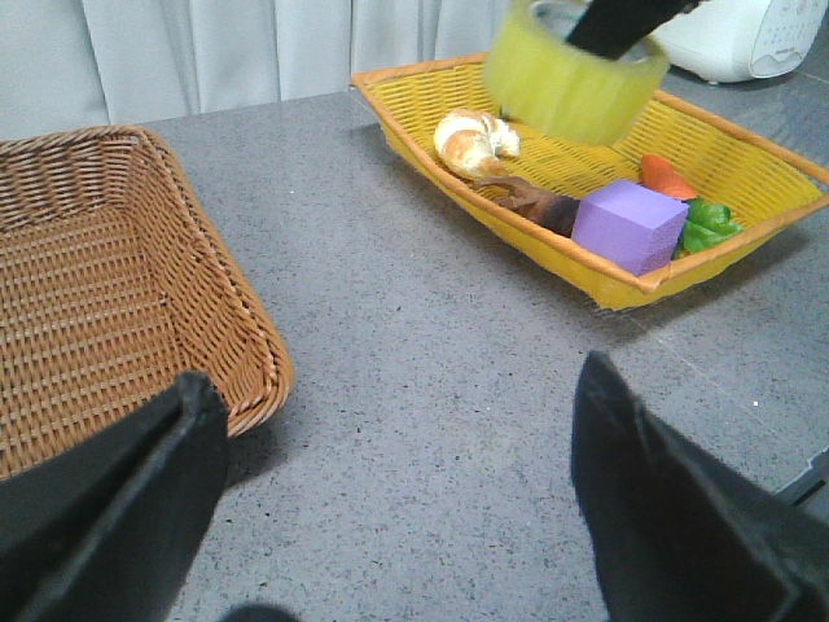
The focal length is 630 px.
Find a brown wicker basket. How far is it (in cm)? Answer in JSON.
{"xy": [105, 287], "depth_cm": 45.4}
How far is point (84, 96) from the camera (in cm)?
64.1
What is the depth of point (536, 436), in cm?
39.3
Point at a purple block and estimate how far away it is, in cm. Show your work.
Position in the image: (628, 224)
Edges: (579, 206), (675, 245)
Apparent size = √((675 - 579)² + (245 - 206)²) = 104 px
Physical size ≈ 8.1 cm
Depth = focal length · physical size / apparent size = 630 · 8.1 / 104 = 49.1 cm
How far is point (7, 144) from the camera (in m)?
0.49
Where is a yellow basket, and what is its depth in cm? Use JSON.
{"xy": [518, 227], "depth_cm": 47.3}
